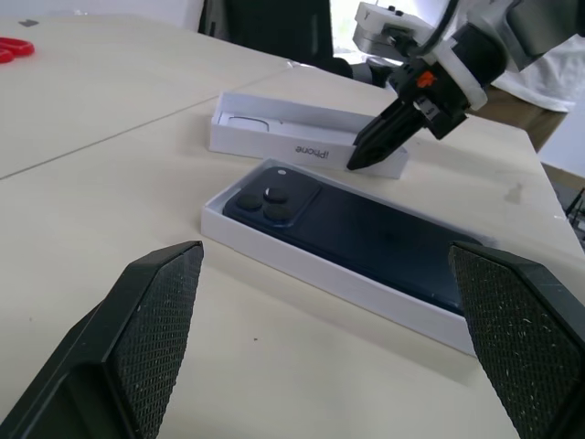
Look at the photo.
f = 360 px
The white box at (x=301, y=266) appears at a camera distance of 0.204 m.
Comparing the spot at (x=175, y=208) and the spot at (x=401, y=376), the smaller distance from the camera belongs to the spot at (x=401, y=376).
The spot at (x=437, y=99) sits 0.269 m from the camera.
The spot at (x=313, y=397) has a depth from the camera of 0.153 m.
Looking through the camera, the spot at (x=227, y=215) is about 0.212 m away.
The distance from the camera to the spot at (x=153, y=245) is 0.211 m.
